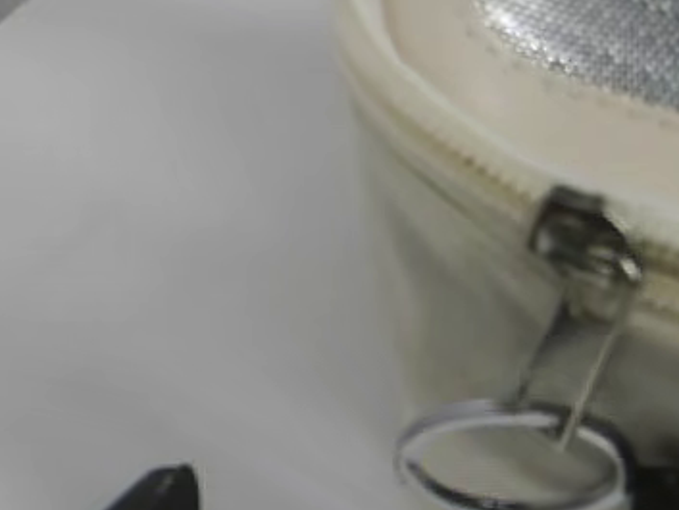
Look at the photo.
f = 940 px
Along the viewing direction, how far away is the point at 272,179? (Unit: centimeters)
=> 26.2 cm.
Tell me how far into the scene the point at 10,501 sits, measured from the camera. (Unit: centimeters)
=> 21.1 cm.
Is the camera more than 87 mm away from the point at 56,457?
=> Yes.
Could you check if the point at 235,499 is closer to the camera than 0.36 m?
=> Yes.
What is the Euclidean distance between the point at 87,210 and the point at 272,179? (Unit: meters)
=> 0.051 m.
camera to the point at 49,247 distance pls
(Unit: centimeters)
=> 25.6 cm.
